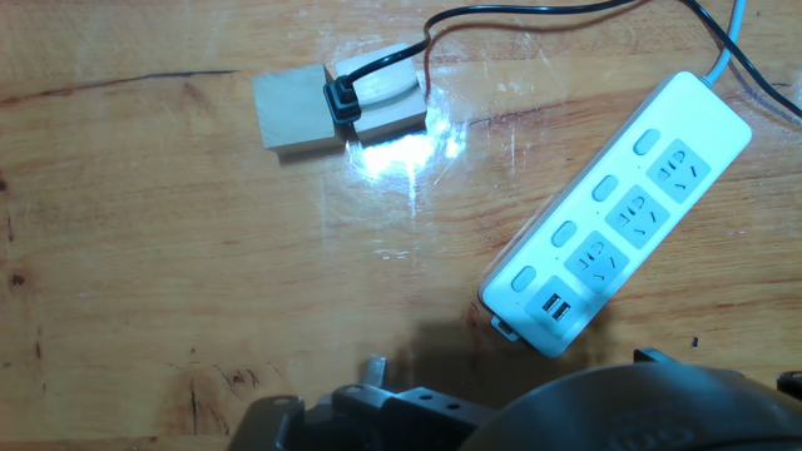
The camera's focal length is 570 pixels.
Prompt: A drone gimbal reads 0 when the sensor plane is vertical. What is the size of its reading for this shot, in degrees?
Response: 89°

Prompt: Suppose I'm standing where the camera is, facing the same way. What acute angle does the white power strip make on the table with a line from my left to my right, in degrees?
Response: 49°

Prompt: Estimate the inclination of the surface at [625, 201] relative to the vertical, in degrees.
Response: 89°

